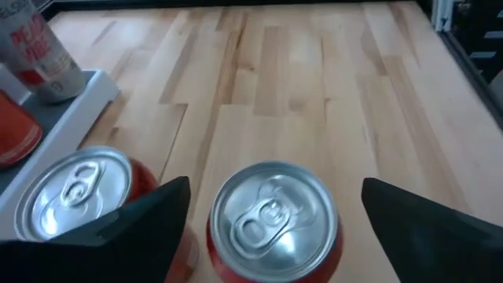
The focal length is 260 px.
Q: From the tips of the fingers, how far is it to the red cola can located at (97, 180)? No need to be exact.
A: approx. 0.09 m
